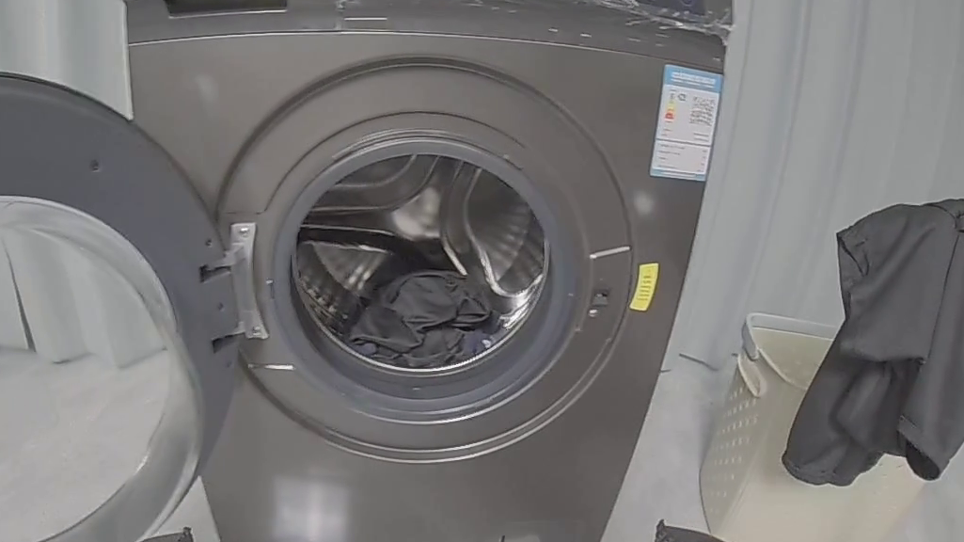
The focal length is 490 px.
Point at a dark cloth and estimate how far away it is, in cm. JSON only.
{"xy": [424, 320], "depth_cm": 67.6}
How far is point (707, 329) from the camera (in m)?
1.198
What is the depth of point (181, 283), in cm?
41.3
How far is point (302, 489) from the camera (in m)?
0.618
